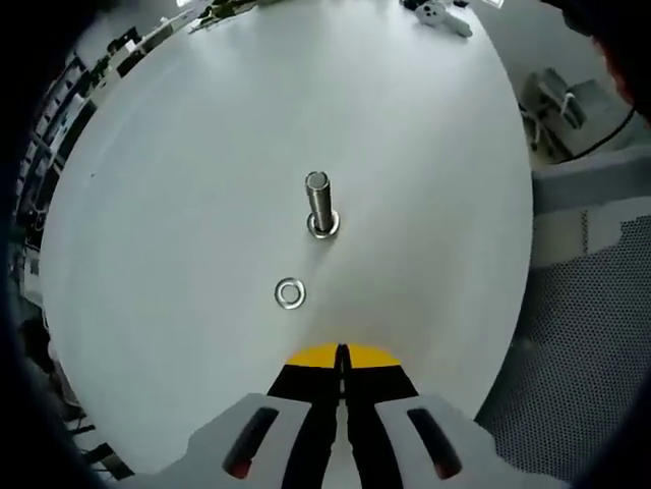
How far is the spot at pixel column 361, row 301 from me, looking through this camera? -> about 13.0 cm
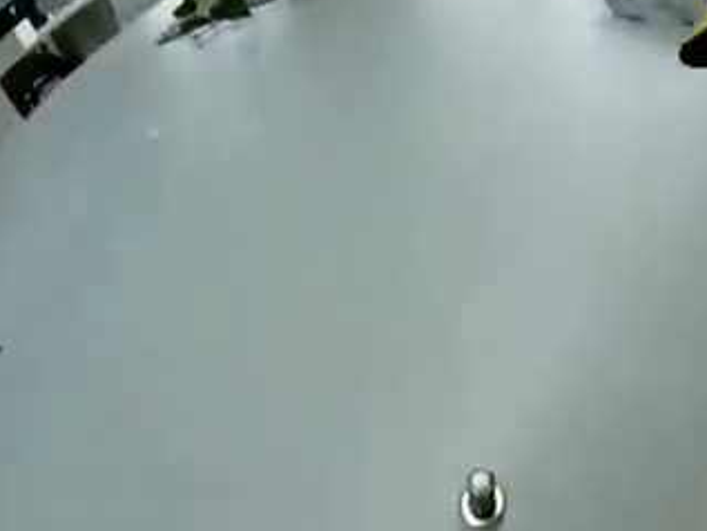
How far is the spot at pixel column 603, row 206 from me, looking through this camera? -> about 25.6 cm
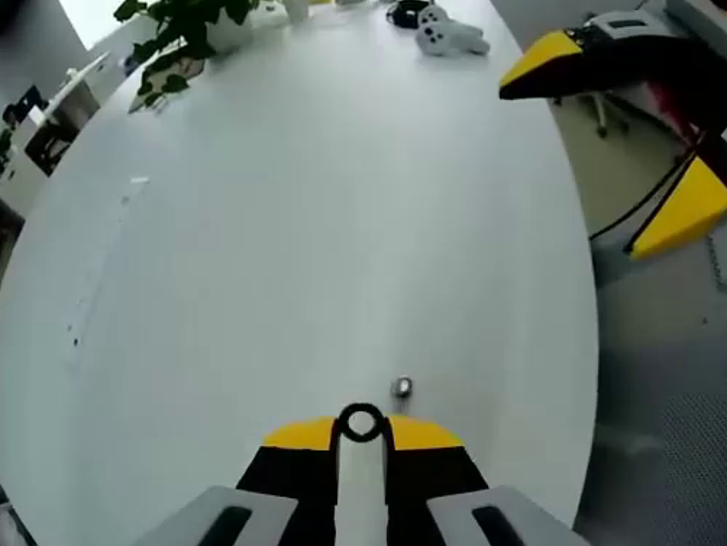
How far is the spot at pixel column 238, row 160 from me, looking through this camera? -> about 34.9 cm
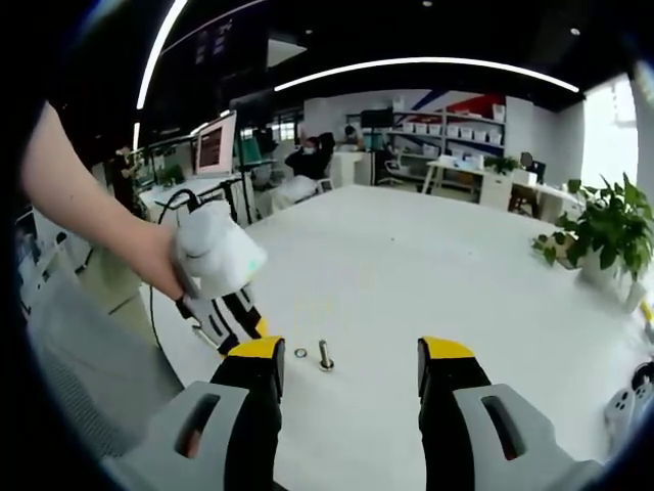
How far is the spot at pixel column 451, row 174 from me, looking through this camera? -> about 406.2 cm
